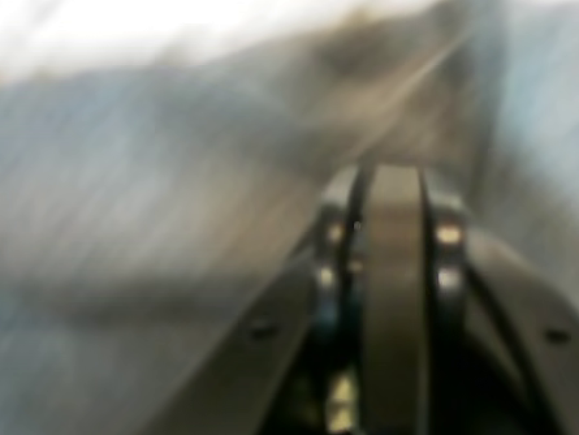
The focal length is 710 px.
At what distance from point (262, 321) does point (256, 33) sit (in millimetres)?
155

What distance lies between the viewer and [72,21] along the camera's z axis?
9.88 inches

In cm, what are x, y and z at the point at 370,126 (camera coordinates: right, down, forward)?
(2.0, -2.2, 17.5)

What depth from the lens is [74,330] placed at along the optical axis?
18.2 centimetres

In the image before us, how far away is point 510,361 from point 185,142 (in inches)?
4.80

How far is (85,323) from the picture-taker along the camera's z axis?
181 millimetres

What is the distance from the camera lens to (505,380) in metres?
0.079

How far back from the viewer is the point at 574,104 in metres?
0.159

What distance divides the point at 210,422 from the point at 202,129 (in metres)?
0.121

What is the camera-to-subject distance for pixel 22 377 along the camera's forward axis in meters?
0.184

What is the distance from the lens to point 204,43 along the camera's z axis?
0.235 meters

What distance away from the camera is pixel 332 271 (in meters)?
0.097

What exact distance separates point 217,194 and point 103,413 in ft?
0.193

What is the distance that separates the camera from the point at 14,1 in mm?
258

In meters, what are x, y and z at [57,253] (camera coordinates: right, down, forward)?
(-0.055, 0.009, 0.184)

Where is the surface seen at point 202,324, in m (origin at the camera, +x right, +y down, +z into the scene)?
(-0.020, 0.026, 0.174)
